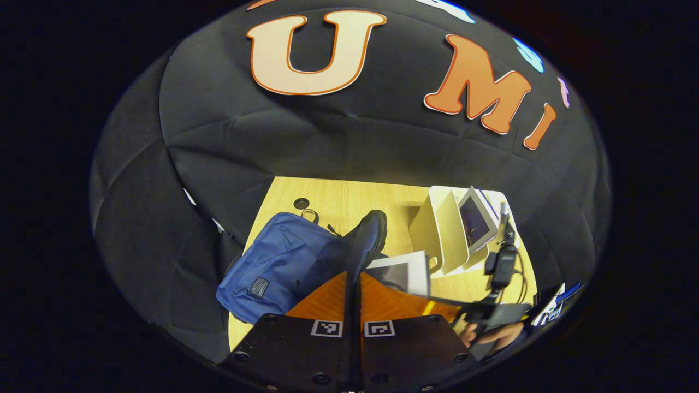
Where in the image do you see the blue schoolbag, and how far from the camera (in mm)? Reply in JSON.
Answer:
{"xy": [278, 262], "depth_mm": 329}

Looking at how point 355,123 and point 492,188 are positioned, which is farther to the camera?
point 492,188

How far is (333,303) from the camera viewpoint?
89 millimetres

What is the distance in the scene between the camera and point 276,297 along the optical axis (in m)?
0.275

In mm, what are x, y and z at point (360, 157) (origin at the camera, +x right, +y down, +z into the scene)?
(38, -166, 570)

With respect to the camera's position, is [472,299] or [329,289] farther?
[472,299]

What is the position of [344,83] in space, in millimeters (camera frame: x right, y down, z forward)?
(-9, -318, 328)

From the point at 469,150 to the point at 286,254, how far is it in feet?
2.223

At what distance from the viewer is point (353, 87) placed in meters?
0.340

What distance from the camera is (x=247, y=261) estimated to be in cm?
30.6

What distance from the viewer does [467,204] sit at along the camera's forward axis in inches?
16.50

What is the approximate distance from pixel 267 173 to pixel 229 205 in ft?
0.893

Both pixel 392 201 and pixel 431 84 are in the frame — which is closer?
pixel 431 84

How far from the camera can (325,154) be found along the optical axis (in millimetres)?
561

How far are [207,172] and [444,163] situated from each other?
0.890 metres

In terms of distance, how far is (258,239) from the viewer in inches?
13.78

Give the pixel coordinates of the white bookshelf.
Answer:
[439,232]

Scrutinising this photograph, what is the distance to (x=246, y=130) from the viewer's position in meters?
0.430

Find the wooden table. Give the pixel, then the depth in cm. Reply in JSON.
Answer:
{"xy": [349, 199], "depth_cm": 63.9}

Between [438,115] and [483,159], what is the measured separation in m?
0.315
